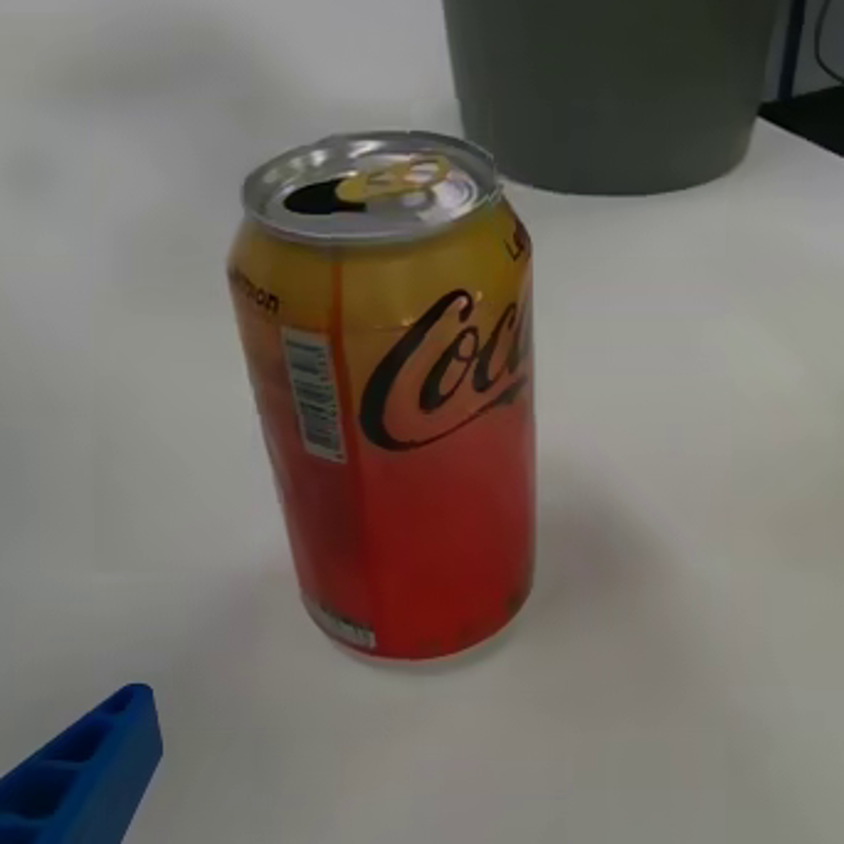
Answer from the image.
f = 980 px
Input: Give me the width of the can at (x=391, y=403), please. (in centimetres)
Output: For the can at (x=391, y=403), the width is 6.1 cm.
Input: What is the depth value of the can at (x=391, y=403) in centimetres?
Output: In camera coordinates, the can at (x=391, y=403) has a depth of 19.7 cm.
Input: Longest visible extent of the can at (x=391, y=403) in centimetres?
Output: The length of the can at (x=391, y=403) is about 12.8 cm.
